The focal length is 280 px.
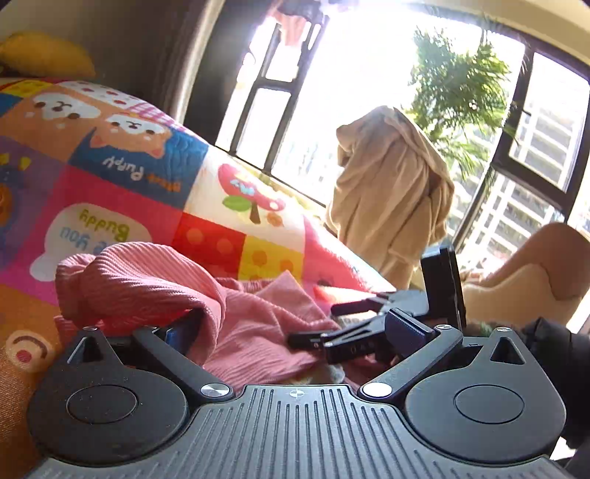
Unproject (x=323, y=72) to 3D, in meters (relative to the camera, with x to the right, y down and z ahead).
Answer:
(0.279, -1.699, 2.345)

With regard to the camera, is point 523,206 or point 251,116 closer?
point 523,206

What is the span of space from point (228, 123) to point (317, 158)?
4.805 ft

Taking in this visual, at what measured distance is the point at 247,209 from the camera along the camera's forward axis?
40.8 centimetres

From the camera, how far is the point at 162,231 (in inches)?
12.95

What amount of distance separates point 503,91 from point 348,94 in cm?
141.5

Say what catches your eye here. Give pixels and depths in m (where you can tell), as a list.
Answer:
- pink ribbed garment (159, 283)
- leafy plant (457, 85): 1.335 m
- colourful patchwork quilt (147, 184): 0.337 m
- beige garment (390, 199): 0.887 m

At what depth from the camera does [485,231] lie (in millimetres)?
1624

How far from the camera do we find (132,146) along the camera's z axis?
13.61 inches

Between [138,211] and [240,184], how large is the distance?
0.17m

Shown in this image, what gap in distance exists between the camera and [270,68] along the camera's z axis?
9.026ft

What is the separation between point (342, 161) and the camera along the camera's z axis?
3.496 feet

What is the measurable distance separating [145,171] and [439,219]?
0.96 m

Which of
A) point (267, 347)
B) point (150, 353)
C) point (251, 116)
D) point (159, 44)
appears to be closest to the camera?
point (150, 353)

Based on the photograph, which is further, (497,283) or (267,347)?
(497,283)

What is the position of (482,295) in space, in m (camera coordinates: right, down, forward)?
(0.681, 0.187, 0.822)

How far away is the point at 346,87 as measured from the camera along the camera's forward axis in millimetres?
2243

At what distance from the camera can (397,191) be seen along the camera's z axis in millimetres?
877
